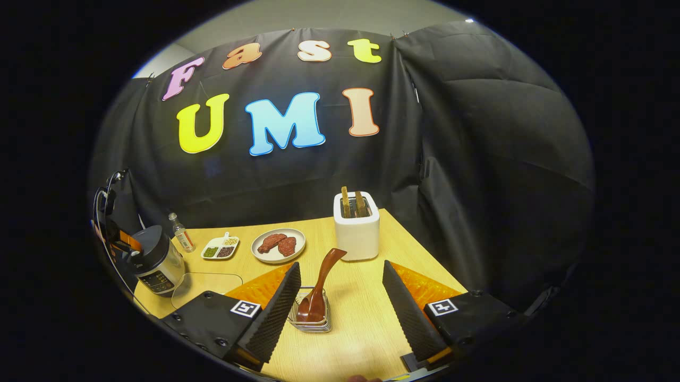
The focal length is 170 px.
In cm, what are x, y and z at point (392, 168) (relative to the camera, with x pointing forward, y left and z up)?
(85.8, -27.2, 15.4)

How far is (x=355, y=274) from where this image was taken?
16.14 inches

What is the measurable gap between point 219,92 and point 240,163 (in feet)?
1.497

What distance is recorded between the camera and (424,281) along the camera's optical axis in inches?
3.79

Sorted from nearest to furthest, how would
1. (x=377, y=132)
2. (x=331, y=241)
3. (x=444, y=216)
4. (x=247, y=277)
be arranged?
(x=247, y=277)
(x=331, y=241)
(x=444, y=216)
(x=377, y=132)

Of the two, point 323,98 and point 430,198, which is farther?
point 430,198

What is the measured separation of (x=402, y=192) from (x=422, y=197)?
112mm

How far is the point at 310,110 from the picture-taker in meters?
0.693

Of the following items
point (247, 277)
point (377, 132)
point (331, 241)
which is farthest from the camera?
point (377, 132)

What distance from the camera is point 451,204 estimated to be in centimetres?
69.4

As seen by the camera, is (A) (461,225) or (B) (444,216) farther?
(B) (444,216)

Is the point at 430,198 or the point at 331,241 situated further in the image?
the point at 430,198

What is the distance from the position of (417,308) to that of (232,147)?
845mm

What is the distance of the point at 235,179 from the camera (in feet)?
2.233

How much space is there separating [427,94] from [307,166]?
783mm

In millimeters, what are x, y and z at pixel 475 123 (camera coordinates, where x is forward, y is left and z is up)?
(490, -570, 342)

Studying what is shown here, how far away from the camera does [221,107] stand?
0.545 meters

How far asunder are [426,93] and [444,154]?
40.4 cm

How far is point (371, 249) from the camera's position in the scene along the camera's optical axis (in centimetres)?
45.0

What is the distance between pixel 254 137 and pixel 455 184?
0.963 metres

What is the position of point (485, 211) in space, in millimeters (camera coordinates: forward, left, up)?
(527, -614, -81)

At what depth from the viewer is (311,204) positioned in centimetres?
80.7

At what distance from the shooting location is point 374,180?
86.6 centimetres
